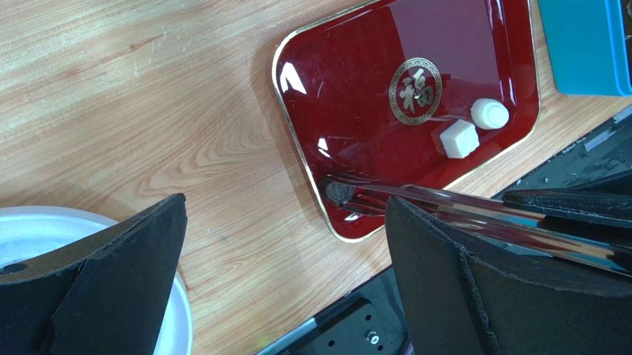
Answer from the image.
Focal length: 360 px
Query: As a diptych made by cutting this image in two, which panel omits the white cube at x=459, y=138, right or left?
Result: left
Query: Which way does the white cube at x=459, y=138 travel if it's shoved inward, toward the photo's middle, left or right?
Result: left
